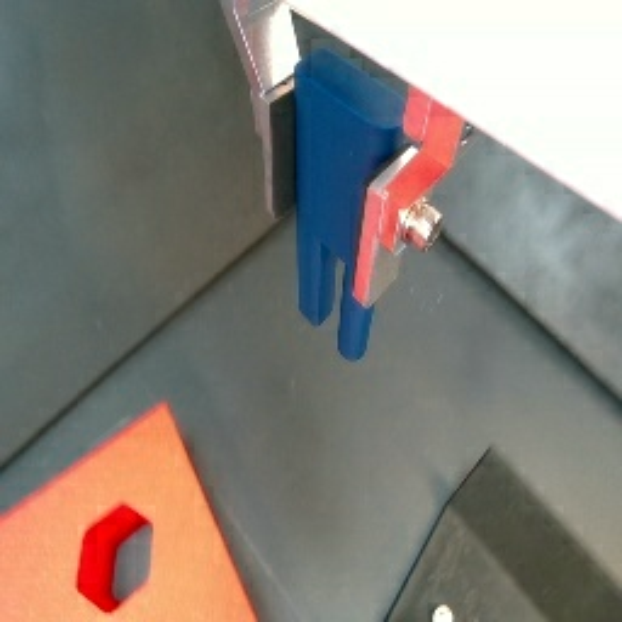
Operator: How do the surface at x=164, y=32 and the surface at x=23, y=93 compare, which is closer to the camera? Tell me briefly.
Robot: The surface at x=23, y=93.
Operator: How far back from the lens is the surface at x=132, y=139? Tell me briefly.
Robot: Close to 9.9 in.
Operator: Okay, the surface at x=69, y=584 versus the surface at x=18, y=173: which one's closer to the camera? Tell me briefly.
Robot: The nearer one is the surface at x=69, y=584.
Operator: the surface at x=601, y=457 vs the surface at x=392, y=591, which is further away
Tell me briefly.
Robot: The surface at x=601, y=457, it's more distant.
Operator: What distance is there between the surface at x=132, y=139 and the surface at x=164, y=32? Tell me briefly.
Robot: 2.3 in or so.
